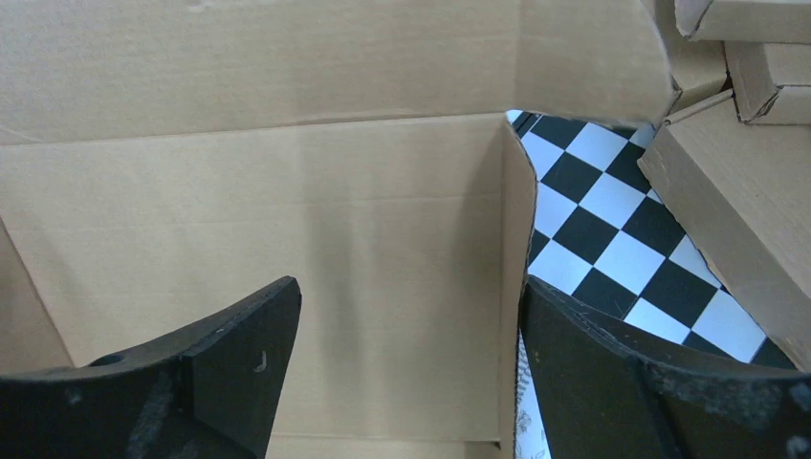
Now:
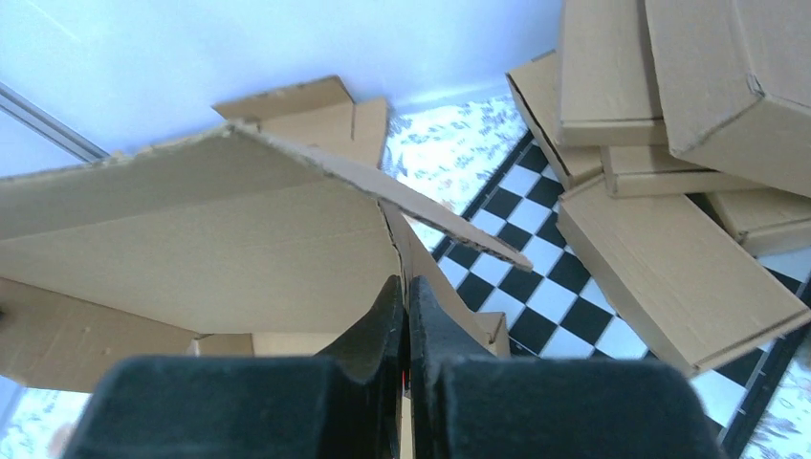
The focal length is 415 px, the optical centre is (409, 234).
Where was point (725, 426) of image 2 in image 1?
out of view
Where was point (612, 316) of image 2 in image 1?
[715, 289]
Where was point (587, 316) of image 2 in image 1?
[679, 287]
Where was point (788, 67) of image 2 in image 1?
out of view
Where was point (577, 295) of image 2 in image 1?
[665, 258]
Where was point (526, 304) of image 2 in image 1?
[593, 264]
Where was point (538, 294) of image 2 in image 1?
[611, 252]
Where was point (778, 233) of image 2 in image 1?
out of view
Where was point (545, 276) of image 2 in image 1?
[620, 229]
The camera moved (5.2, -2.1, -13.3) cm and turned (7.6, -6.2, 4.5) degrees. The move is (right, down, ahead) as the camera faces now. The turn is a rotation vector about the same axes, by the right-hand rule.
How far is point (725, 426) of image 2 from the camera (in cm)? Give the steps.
In image 1: out of view, so can't triangulate
Estimated depth ≈ 31.6 cm
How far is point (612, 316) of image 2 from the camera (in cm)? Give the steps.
In image 1: (715, 289)
Lens distortion: small
Without the rotation = (715, 289) rotated by (-7.6, 6.2, -4.5) degrees = (806, 325)
Parallax in x = 806 - 612 = 194 px
Pixels from centre = 806 - 409 = 397 px
Depth = (focal length × move right - pixels from centre × move ahead) / parallax = (415 × 5.2 - 397 × (-13.3)) / 194 = (2158 - (-5280.1)) / 194 = 7438.1 / 194 = 38.3 cm
